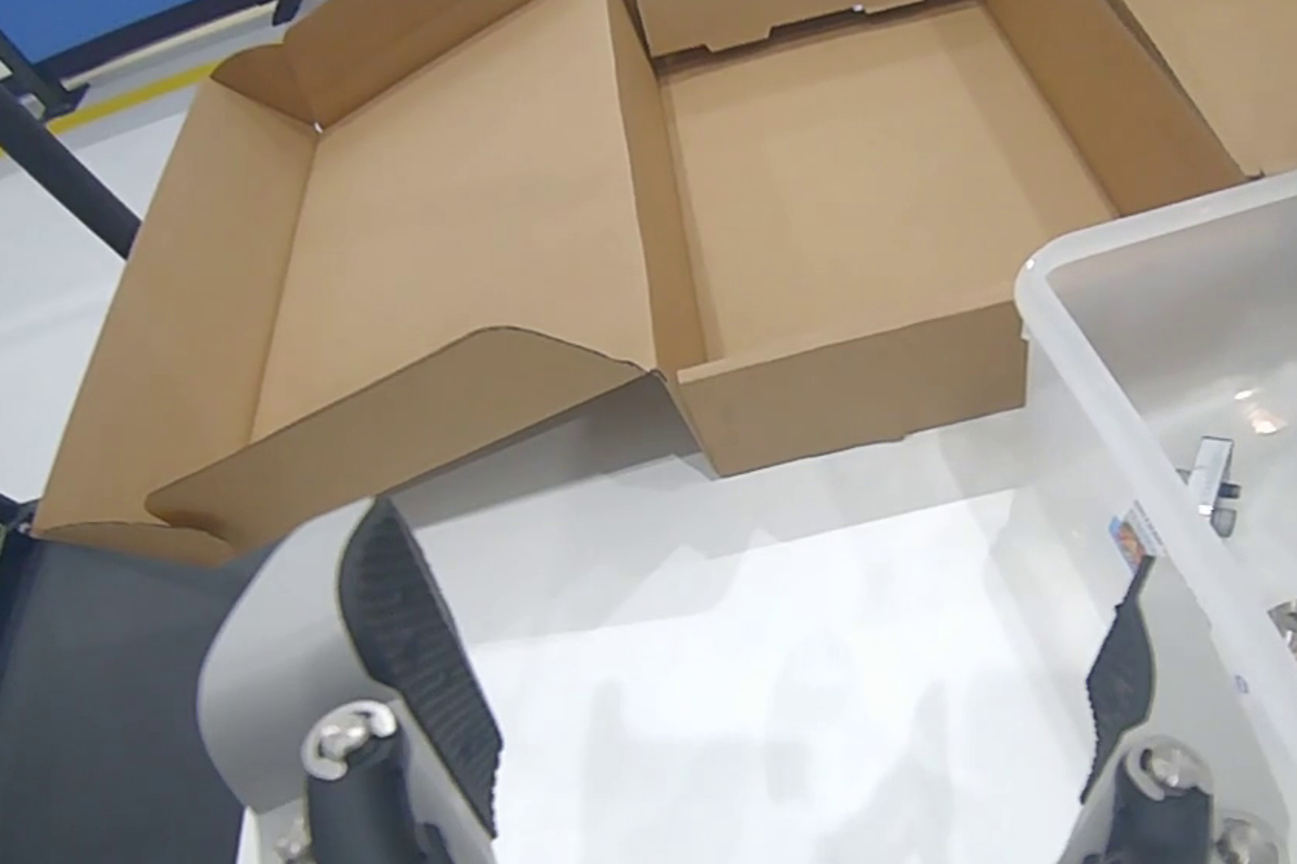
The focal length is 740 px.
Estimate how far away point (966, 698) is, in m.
0.244
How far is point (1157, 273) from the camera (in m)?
0.232
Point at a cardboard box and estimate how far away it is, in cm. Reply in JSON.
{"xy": [772, 164], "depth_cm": 38.6}
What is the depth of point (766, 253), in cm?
35.8
